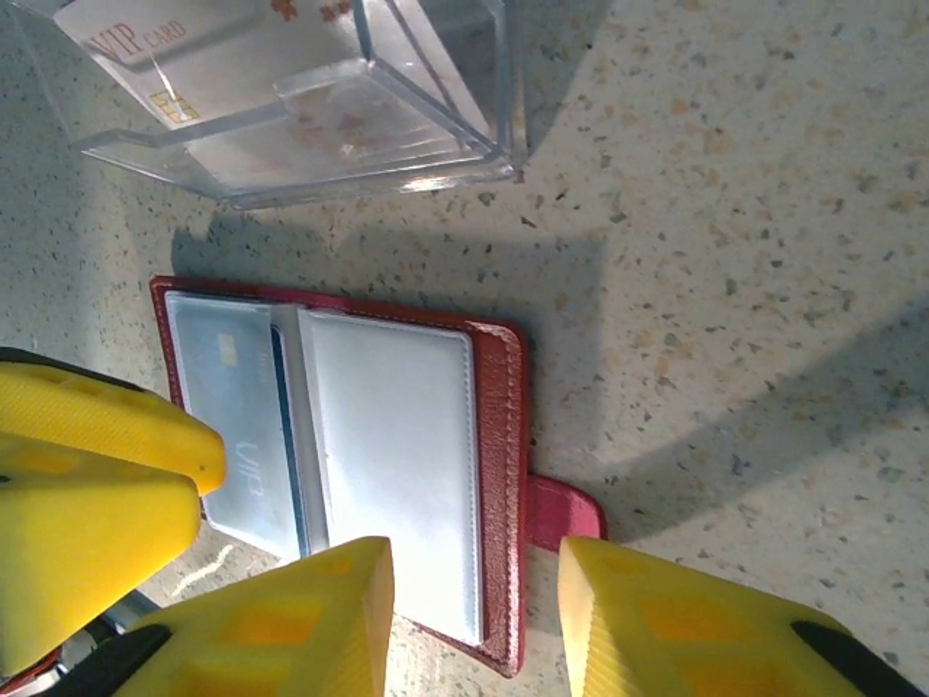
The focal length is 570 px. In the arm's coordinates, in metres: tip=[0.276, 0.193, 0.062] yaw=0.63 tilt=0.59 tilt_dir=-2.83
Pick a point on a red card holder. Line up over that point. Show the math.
Red card holder: pixel (559, 511)
Where the gripper would land: (592, 446)
Gap right in the picture: about -0.008 m
Gap up in the picture: about -0.019 m
Picture right, in the arm's axes = (cos(yaw), sin(yaw)) = (cos(0.63), sin(0.63)) = (0.808, 0.589)
Picture up, in the arm's axes = (-sin(yaw), cos(yaw)) = (-0.589, 0.808)
Move = gap right * picture right + gap up * picture up = -0.008 * (0.808, 0.589) + (-0.019) * (-0.589, 0.808) = (0.005, -0.020) m
Target = tip + move = (0.276, 0.193) + (0.005, -0.020) = (0.281, 0.173) m
Distance to move = sqrt(0.005^2 + (-0.020)^2) = 0.021 m
Lined up before moving (within 0.02 m)? 0.021 >= 0.02, so no
